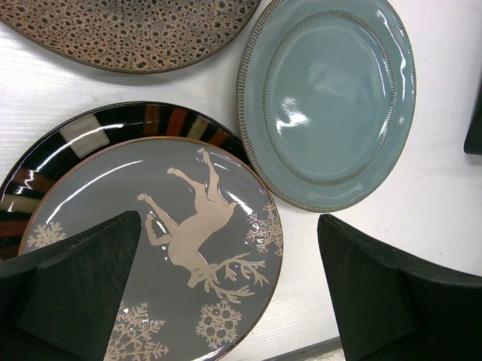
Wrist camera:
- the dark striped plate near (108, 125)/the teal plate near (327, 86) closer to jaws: The dark striped plate.
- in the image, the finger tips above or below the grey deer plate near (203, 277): Above.
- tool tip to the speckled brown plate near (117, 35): 17 cm.
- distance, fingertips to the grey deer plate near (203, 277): 14 cm.
